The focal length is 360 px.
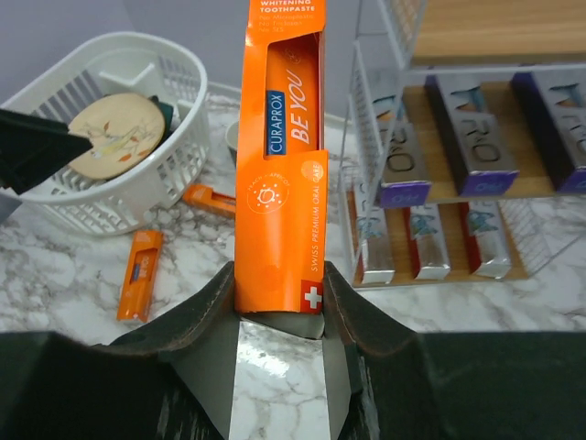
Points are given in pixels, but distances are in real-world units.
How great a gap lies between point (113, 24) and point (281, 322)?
3.039 ft

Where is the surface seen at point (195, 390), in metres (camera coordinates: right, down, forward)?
(-0.021, 0.035, 0.075)

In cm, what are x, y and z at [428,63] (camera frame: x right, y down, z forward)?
(9.2, -11.0, 24.7)

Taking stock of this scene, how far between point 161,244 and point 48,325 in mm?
217

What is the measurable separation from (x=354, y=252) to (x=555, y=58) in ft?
1.284

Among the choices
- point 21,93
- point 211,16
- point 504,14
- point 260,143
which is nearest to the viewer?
point 260,143

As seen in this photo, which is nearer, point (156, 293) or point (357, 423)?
point (357, 423)

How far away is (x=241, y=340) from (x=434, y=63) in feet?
1.523

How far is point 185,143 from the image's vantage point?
0.635 m

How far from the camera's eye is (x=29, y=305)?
23.55 inches

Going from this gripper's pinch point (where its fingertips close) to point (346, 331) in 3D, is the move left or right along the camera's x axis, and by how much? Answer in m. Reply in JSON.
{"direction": "right", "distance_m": 0.017}

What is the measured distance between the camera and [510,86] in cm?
47.0

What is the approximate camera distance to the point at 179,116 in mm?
723

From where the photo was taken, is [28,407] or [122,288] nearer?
[28,407]

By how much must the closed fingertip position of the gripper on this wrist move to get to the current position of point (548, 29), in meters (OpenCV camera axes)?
(0.189, -0.159, 0.108)

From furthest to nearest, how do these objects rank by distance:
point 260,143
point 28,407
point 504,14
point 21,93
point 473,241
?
point 21,93 → point 473,241 → point 504,14 → point 260,143 → point 28,407

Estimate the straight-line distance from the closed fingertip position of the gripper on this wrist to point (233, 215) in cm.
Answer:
52.3

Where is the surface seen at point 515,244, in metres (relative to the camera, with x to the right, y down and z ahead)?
(0.380, 0.039, 0.617)

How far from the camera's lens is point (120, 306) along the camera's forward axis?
1.828 feet

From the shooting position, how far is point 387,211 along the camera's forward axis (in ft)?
2.149

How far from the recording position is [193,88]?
75.3 centimetres

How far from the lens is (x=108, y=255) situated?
64.3 centimetres

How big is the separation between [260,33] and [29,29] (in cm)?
74.5

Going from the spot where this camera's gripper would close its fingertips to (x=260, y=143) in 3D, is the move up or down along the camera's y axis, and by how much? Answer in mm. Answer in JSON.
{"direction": "up", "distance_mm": 49}

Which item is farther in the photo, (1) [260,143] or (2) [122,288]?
(2) [122,288]

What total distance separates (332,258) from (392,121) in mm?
365

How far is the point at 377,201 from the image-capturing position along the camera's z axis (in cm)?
37.2
